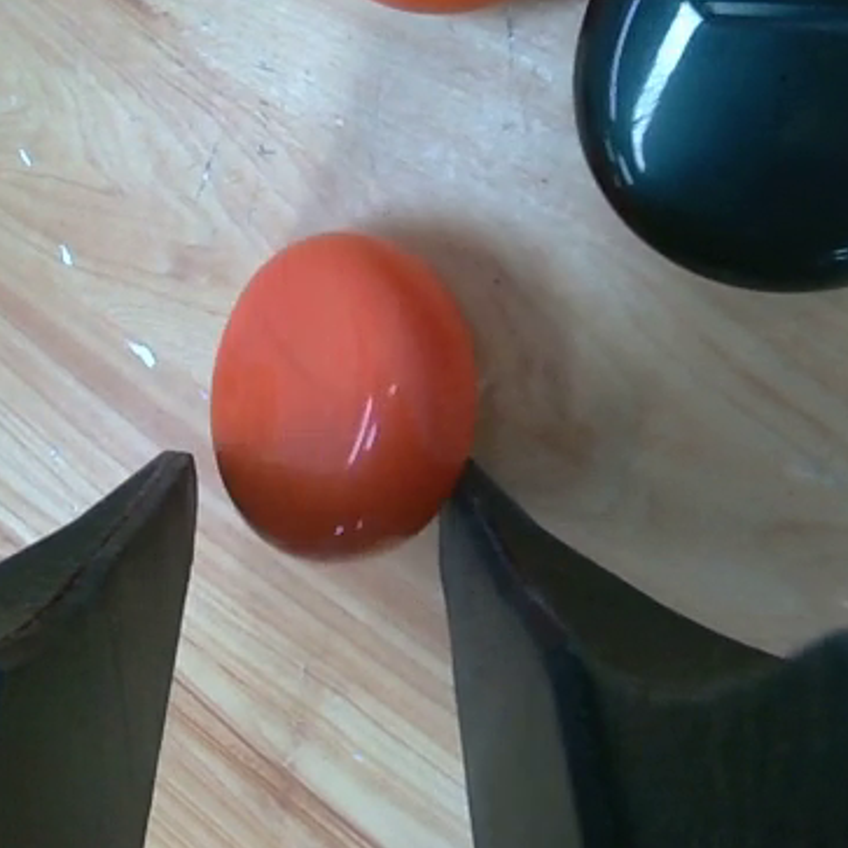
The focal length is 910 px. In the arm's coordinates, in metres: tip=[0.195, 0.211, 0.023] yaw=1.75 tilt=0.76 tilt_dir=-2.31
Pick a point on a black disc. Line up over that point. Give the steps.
Black disc: at (816, 61)
Spot straight below the gripper: (315, 480)
Gap right in the image ≈ 0.067 m
Gap up in the image ≈ 0.064 m
Image right, in the arm's axes = (cos(yaw), sin(yaw)) = (cos(1.75), sin(1.75)) = (-0.178, 0.984)
Image up, in the arm's axes = (-sin(yaw), cos(yaw)) = (-0.984, -0.178)
Move = gap right × image right + gap up × image up = 0.067 × (-0.178, 0.984) + 0.064 × (-0.984, -0.178) = (-0.075, 0.055) m
New position = tip + move = (0.195, 0.211) + (-0.075, 0.055) = (0.120, 0.266) m
Distance to move = √((-0.075)² + 0.055²) = 0.093 m
Lined up to begin with (within 0.02 m)? 0.093 ≥ 0.02, so no
